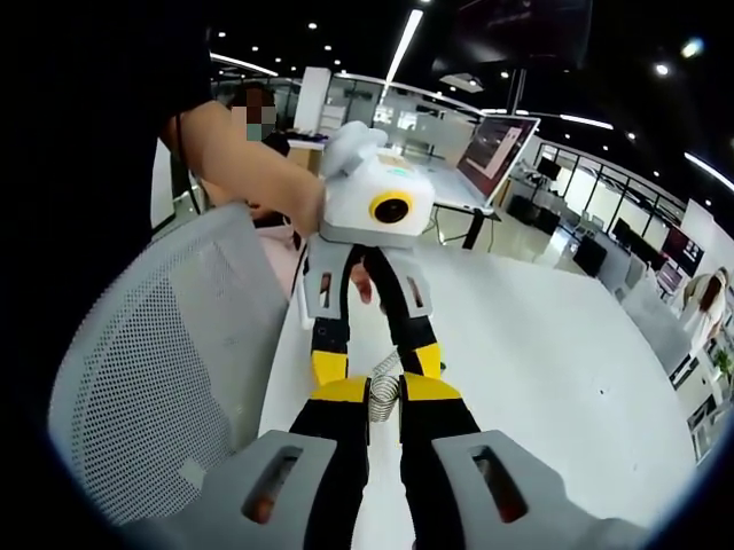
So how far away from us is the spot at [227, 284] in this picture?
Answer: 0.236 m.
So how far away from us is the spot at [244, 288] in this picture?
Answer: 0.266 m.
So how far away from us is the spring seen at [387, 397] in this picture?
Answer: 0.109 m.
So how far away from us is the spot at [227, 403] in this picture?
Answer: 0.189 m.
